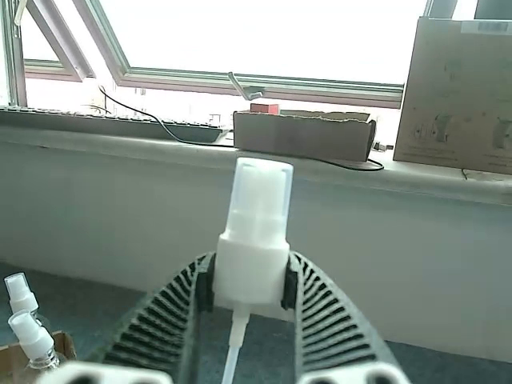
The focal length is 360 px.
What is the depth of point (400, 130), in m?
0.480
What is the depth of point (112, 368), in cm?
7.3
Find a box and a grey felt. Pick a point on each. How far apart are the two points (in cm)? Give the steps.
Box: at (456, 120), depth ≈ 45.8 cm
Grey felt: at (84, 308), depth ≈ 56.6 cm
Offset across the image ≈ 59.1 cm
Depth offset = 56.6 - 45.8 = 10.8 cm
Total distance = sqrt(offset across the image^2 + depth offset^2) = sqrt(59.1^2 + 10.8^2) = 60.1 cm
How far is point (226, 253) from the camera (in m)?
0.118
